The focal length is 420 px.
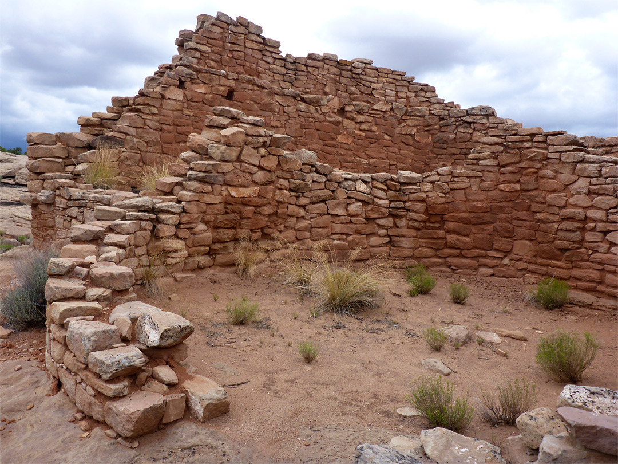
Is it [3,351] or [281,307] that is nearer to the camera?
[3,351]

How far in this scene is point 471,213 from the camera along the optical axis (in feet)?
24.0

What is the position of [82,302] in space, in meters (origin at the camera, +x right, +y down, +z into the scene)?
(-1.84, 0.57, 3.40)

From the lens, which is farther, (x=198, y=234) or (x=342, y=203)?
(x=342, y=203)

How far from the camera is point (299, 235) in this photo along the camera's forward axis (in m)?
6.95

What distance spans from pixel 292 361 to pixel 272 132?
147 inches

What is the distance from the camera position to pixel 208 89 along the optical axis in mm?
8523

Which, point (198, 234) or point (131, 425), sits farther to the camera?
point (198, 234)

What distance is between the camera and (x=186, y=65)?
821 cm

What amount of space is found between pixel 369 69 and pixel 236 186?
5.85 metres

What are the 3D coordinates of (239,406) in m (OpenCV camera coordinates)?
(-0.52, 1.30, 3.13)

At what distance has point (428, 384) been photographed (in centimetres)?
347

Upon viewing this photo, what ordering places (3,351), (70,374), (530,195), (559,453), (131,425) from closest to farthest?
(559,453) < (131,425) < (70,374) < (3,351) < (530,195)

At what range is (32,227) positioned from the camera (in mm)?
7707

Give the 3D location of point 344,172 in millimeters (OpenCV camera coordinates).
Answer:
(622, -1046, 7422)

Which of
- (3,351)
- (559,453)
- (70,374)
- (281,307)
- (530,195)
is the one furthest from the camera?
(530,195)

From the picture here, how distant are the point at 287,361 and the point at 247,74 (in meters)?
6.97

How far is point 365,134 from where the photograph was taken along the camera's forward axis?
10273mm

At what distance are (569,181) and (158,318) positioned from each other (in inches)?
249

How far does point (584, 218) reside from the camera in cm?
638

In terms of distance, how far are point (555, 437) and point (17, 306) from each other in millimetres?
4722

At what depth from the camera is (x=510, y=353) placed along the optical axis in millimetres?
4523

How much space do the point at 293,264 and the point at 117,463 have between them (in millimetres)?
4177
